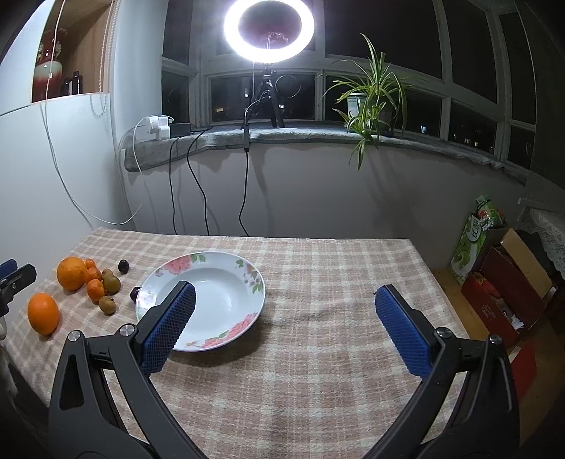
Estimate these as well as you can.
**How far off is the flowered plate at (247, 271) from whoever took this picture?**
Around 30.4 cm

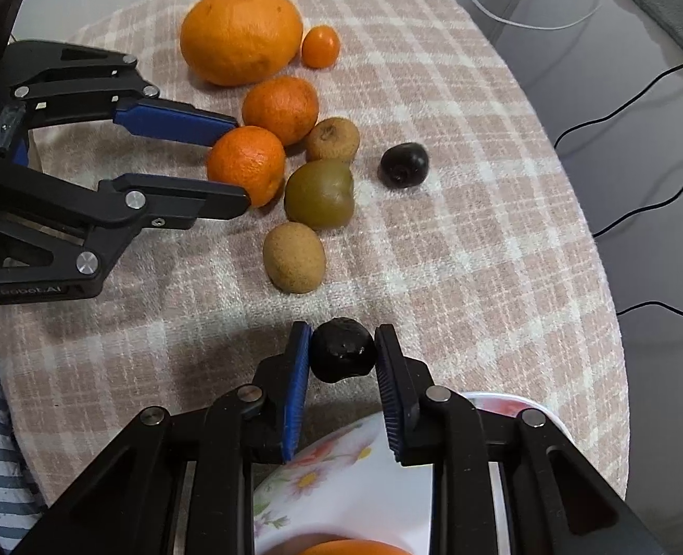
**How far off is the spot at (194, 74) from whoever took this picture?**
Around 16.0 cm

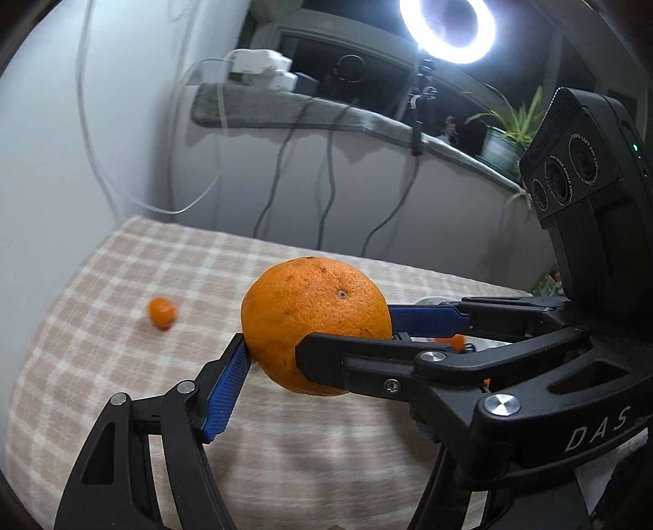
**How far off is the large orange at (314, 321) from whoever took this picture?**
Around 9.5 cm

